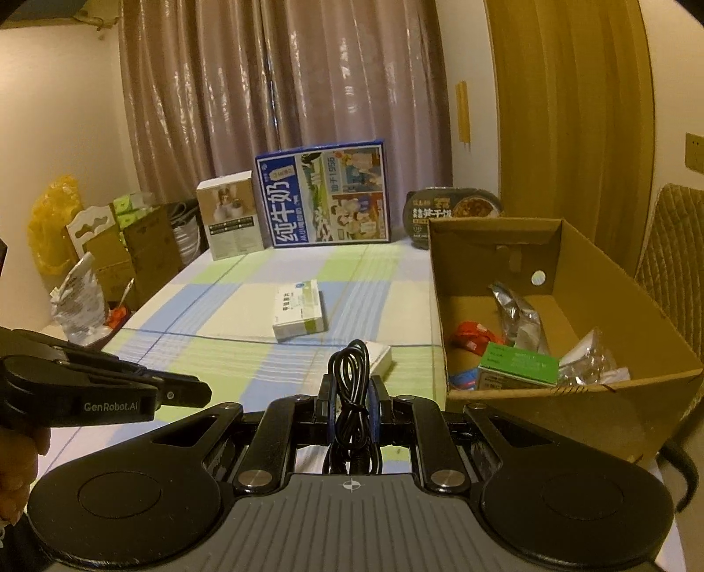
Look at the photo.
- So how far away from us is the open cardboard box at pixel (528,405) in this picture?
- 16.2 cm
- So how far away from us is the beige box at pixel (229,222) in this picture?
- 71.5 cm
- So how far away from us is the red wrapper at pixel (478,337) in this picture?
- 38.8 cm
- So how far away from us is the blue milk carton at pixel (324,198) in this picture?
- 68.4 cm
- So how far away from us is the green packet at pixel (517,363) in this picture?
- 20.0 cm
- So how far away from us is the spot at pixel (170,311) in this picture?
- 56.8 cm
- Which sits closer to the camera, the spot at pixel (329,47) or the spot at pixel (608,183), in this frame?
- the spot at pixel (608,183)
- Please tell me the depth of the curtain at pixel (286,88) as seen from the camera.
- 133.6 cm
